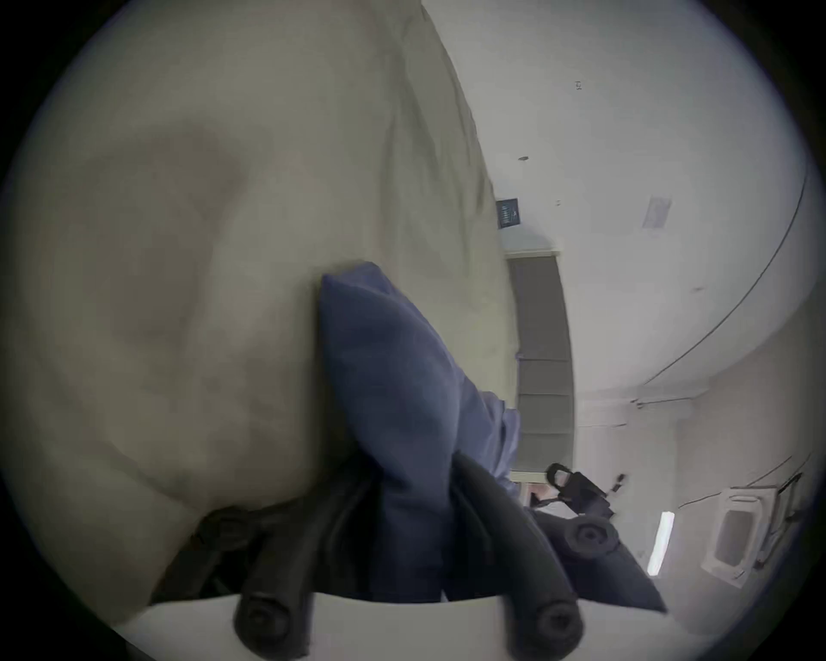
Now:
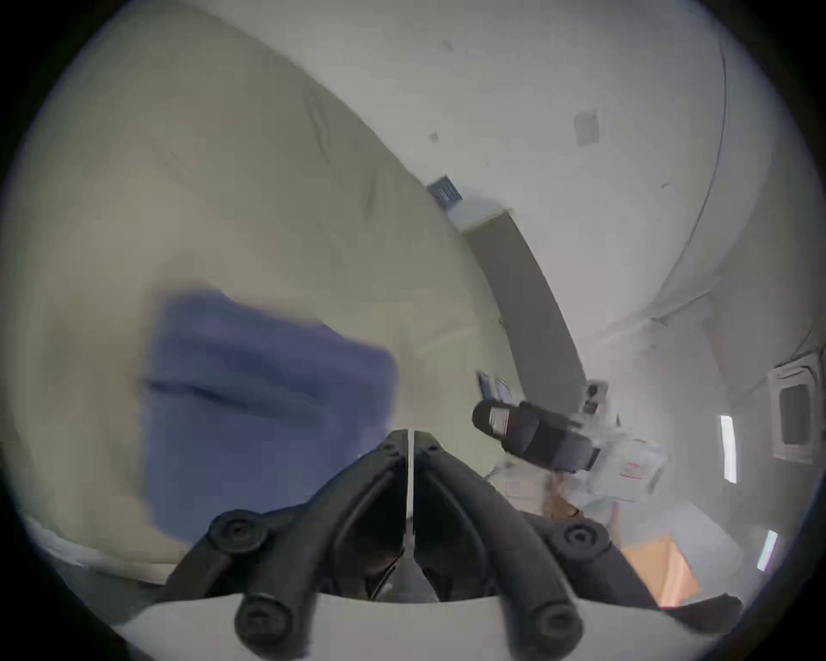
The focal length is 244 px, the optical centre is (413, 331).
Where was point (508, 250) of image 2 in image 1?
[544, 291]
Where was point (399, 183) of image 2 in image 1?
[486, 186]
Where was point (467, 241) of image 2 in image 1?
[509, 266]
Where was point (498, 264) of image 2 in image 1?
[530, 300]
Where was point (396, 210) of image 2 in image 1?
[485, 209]
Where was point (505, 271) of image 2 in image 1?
[535, 310]
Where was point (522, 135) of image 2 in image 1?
[601, 193]
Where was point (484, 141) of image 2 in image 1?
[566, 183]
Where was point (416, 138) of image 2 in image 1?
[509, 151]
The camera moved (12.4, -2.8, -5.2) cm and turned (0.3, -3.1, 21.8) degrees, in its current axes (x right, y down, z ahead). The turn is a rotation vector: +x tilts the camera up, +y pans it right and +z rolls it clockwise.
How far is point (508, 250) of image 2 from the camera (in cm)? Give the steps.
Match in image 1: (544, 291)
Lens distortion: too large to triangulate
Depth ≈ 116.5 cm
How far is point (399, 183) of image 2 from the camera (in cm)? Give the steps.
Match in image 1: (486, 186)
Lens distortion: too large to triangulate
Depth ≈ 70.3 cm
